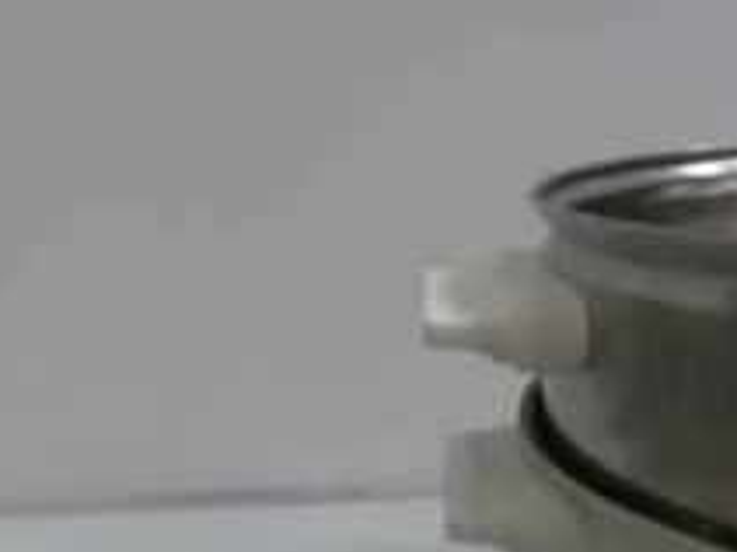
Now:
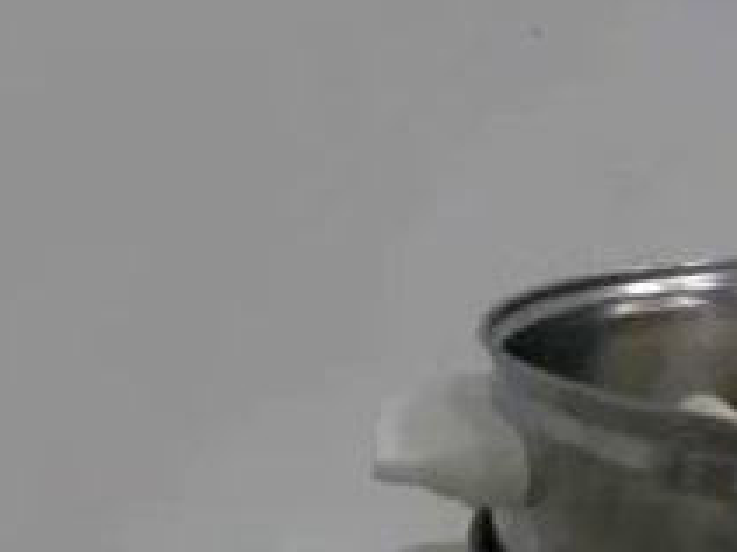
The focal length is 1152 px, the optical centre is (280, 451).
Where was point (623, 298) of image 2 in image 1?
[680, 180]
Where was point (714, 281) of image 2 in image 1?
out of view
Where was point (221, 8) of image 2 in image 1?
out of view
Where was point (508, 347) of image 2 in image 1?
[563, 209]
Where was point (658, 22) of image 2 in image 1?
out of view
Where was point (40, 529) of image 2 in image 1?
[69, 447]
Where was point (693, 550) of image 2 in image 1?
out of view
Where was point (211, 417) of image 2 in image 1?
[242, 330]
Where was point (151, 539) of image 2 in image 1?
[182, 456]
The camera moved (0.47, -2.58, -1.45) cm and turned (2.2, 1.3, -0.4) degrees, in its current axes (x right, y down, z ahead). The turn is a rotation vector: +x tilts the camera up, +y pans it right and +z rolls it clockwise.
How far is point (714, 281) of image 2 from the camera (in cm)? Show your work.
In image 1: out of view, so can't triangulate
Depth by eye ≈ 46.6 cm
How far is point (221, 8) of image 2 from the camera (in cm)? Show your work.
In image 1: out of view, so can't triangulate
Depth by eye ≈ 63.7 cm
